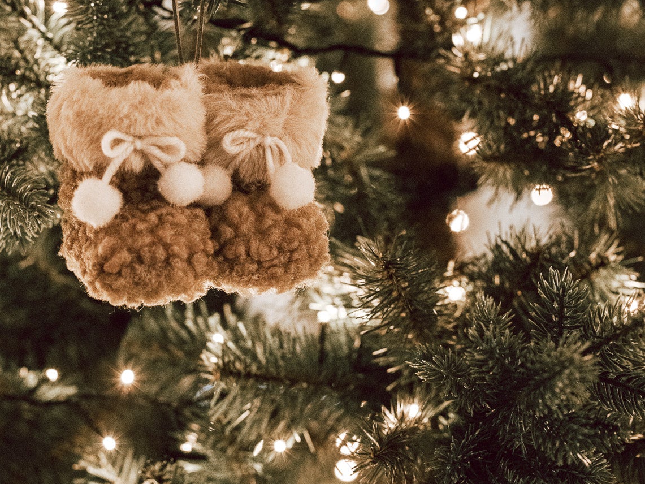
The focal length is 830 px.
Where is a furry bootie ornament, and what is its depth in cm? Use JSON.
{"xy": [133, 181], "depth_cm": 32.3}
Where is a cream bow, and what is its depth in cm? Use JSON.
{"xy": [141, 151], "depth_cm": 31.5}
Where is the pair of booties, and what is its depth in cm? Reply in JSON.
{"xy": [189, 178], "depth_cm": 31.5}
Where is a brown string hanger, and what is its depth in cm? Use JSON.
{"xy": [176, 9], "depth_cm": 34.0}
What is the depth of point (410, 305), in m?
0.37
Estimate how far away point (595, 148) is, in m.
0.39
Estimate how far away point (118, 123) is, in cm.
31.1
